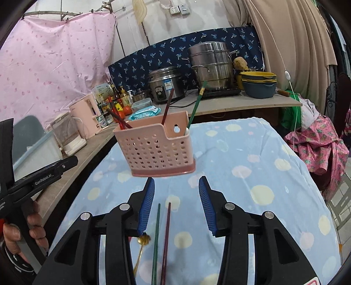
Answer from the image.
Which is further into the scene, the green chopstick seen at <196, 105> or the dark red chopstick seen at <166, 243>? the green chopstick
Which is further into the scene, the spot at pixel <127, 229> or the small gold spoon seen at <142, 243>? the small gold spoon seen at <142, 243>
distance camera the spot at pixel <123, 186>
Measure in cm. 35.4 centimeters
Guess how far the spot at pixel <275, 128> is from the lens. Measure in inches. 28.9 inches
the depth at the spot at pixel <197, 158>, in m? 0.387 meters
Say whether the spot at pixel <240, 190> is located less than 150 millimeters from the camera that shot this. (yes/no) no
